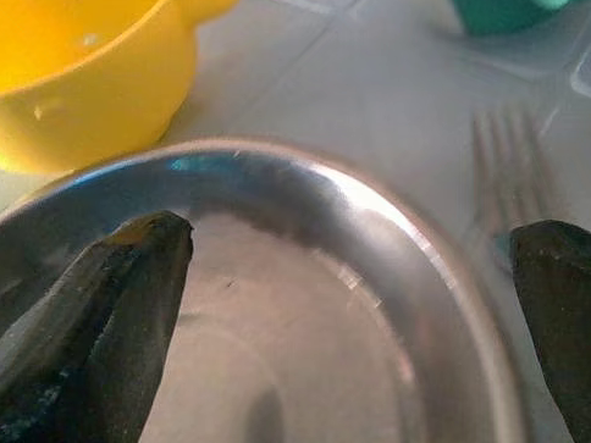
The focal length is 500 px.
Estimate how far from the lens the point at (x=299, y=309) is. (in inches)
About 5.3 in
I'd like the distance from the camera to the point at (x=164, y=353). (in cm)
About 8.8 cm
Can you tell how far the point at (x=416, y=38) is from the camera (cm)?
About 21.4 cm
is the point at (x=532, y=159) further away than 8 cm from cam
Yes
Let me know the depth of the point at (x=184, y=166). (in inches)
About 5.8 in
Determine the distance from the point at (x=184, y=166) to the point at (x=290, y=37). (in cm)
About 11.9 cm
